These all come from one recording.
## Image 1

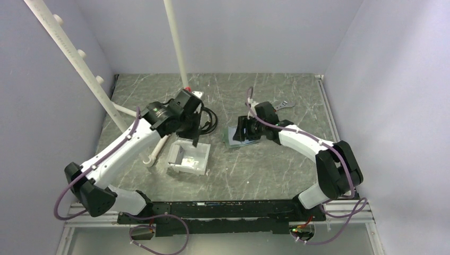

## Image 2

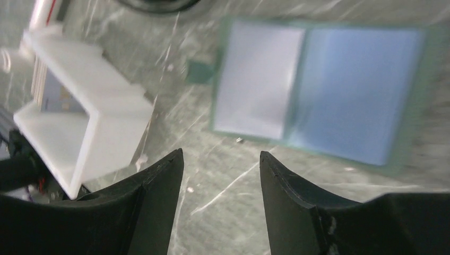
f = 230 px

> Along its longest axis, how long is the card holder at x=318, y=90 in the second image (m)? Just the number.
0.139
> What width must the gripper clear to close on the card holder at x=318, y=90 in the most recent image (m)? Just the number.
0.098
